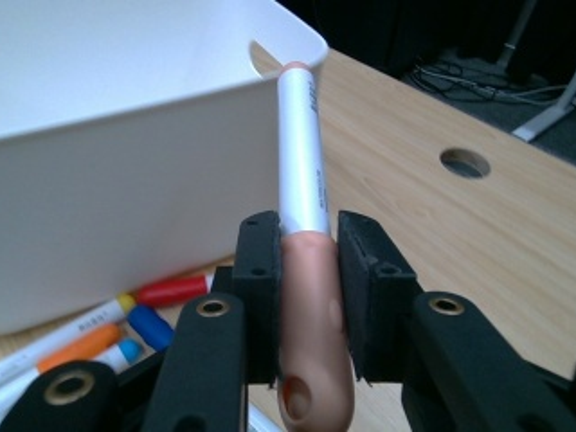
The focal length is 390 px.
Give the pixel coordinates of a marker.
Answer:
(301,153)

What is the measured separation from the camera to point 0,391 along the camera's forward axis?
0.210 meters

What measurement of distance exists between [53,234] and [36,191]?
0.100 feet

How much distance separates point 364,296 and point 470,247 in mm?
281

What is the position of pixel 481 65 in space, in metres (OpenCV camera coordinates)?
(0.977, -0.760, 2.000)

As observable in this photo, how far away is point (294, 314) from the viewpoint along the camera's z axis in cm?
8.5

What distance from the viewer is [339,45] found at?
1666 millimetres

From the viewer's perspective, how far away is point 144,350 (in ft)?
0.799

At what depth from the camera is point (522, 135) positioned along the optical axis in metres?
1.548

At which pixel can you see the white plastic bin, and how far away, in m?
(74, 180), 0.179 m

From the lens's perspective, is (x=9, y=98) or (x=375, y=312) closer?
(x=375, y=312)

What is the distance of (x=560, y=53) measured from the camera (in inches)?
71.14

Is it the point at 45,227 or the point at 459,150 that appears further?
the point at 459,150

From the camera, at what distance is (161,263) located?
9.99 inches

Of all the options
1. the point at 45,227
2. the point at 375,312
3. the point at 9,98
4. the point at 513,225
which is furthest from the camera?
the point at 513,225

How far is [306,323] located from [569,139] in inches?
75.92

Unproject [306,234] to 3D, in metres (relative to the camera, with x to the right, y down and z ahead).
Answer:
(0.004, 0.005, 0.094)

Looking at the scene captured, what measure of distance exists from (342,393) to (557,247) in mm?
326

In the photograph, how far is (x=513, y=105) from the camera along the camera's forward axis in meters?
1.761
